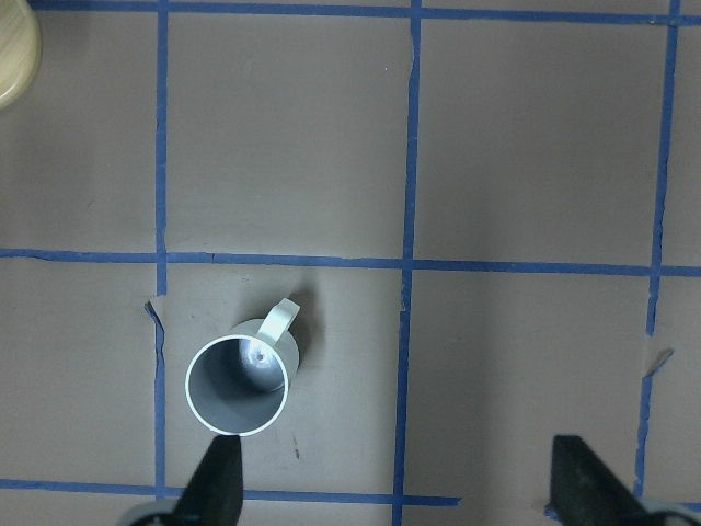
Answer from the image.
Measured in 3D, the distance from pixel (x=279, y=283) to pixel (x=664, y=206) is 382 millimetres.
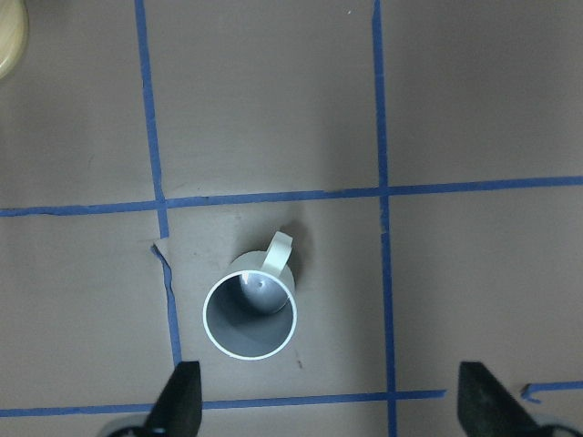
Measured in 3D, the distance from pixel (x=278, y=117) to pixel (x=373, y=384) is 304 millimetres.
